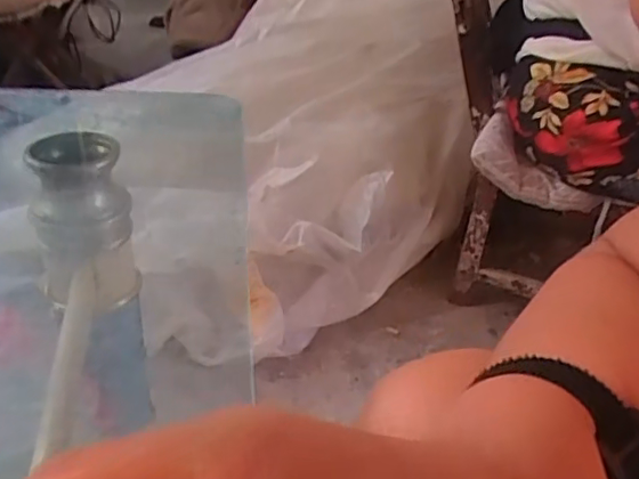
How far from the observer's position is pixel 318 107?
3.393ft

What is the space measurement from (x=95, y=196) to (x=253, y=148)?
504 millimetres

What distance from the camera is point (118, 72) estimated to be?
1761 mm

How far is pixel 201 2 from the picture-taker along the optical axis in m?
1.905

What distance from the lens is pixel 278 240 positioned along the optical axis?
985 millimetres

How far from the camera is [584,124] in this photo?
79.9cm

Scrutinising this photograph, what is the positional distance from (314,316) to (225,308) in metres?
0.143

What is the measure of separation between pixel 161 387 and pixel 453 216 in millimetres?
570

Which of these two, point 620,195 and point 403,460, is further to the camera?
point 620,195

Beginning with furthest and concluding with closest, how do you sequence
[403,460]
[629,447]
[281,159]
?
[281,159], [629,447], [403,460]

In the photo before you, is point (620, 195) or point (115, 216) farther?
point (620, 195)

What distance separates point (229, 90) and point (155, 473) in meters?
0.998

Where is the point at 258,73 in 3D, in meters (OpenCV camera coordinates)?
(-0.102, -0.278, 1.088)

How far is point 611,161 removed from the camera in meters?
0.807

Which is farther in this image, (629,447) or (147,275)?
(147,275)

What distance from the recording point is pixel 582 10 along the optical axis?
0.775 meters

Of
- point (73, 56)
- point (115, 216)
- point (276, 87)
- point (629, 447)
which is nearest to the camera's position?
point (629, 447)

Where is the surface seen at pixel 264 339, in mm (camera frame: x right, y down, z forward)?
(-78, 141, 920)

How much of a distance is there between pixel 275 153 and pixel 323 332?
0.938 ft

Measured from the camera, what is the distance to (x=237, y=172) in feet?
3.259

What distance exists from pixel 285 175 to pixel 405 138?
217 mm

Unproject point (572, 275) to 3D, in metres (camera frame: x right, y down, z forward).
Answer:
(0.129, 0.018, 0.331)

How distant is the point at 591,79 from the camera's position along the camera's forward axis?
792mm
